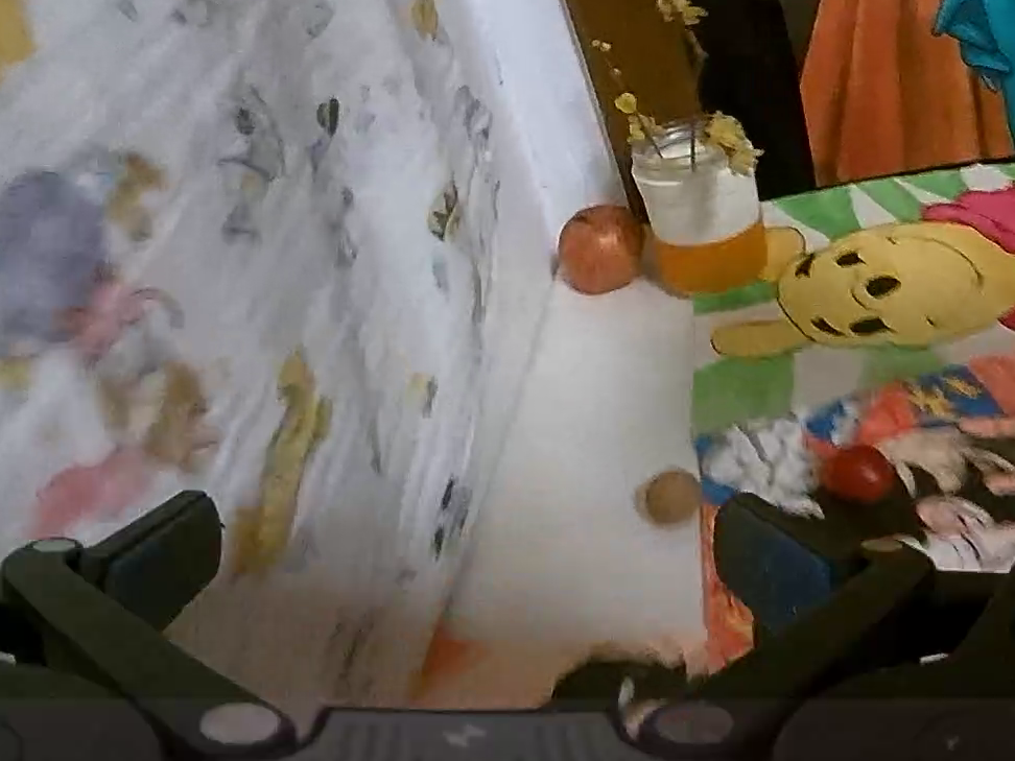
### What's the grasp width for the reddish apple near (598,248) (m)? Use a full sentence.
The width across the reddish apple near (598,248) works out to 0.060 m.

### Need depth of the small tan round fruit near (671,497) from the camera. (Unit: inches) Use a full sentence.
From the lens, the small tan round fruit near (671,497) is about 13.8 in away.

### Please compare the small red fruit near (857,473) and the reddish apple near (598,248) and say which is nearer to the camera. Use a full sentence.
In this photo, of the small red fruit near (857,473) and the reddish apple near (598,248), the one closer to the camera is the small red fruit.

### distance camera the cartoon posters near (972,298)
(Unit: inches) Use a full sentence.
The cartoon posters near (972,298) sits 15.8 in from the camera.

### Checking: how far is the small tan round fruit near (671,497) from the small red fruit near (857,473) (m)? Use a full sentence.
The segment joining the small tan round fruit near (671,497) and the small red fruit near (857,473) has a length of 0.089 m.

